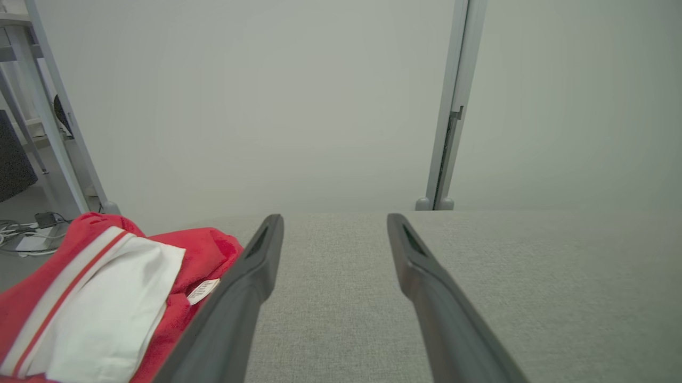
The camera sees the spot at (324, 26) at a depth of 59 centimetres.
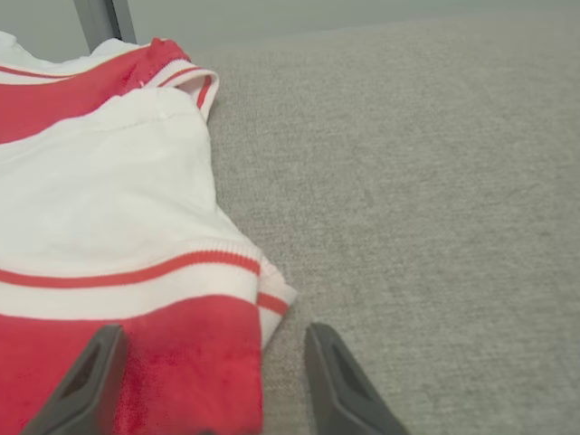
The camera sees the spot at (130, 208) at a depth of 13 centimetres.
